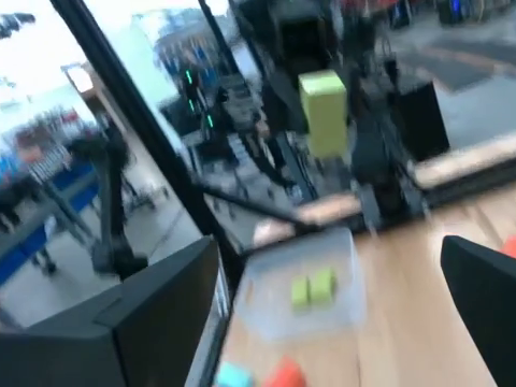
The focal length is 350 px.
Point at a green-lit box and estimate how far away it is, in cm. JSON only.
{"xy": [321, 86], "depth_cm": 26.1}
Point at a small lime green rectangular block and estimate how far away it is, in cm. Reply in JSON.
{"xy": [321, 286], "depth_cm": 56.0}
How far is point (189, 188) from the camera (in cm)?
66.1
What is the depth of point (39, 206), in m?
3.28
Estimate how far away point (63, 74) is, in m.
4.52
